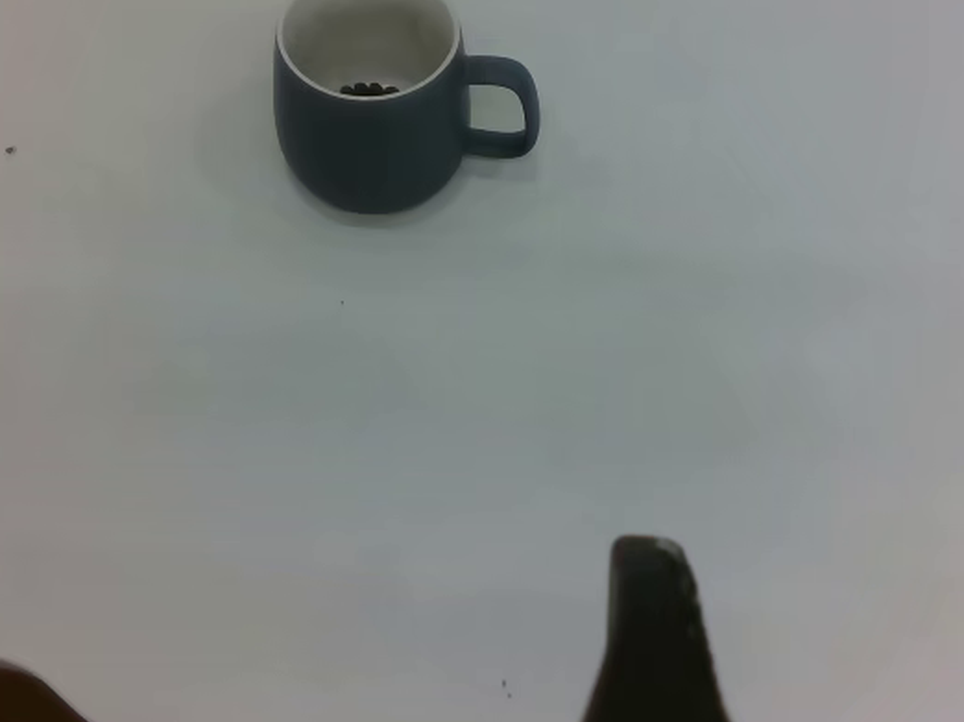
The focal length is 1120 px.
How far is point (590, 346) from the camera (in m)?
0.530
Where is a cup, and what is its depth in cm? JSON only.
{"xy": [372, 115], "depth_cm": 49.9}
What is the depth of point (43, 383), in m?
0.512
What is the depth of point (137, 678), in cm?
45.1
